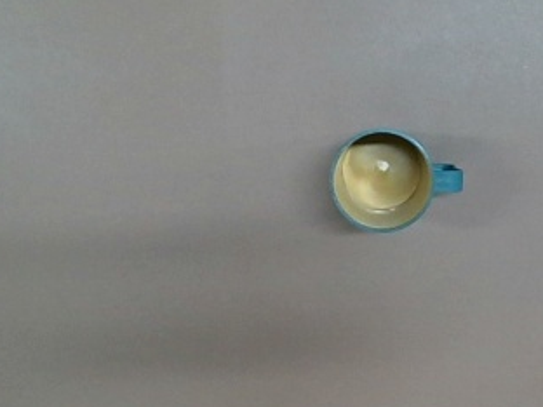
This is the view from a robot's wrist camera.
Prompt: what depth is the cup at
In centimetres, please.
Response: 61.3 centimetres, roughly.

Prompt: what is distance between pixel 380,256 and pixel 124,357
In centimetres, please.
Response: Looks like 27.4 centimetres.

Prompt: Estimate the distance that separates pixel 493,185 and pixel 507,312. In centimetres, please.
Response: Straight line: 12.2 centimetres.

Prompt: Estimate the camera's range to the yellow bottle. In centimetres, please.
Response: No yellow bottle in view, so I can't say.

